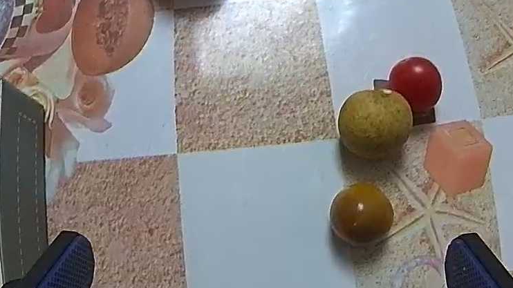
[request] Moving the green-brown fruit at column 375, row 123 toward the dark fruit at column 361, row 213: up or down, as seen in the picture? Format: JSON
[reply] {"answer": "down"}
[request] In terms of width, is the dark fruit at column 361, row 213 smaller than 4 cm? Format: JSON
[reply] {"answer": true}
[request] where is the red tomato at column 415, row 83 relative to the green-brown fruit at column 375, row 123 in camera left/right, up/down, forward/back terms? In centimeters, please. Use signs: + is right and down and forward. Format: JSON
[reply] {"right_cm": 1.8, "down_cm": -1.4, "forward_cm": 1.0}
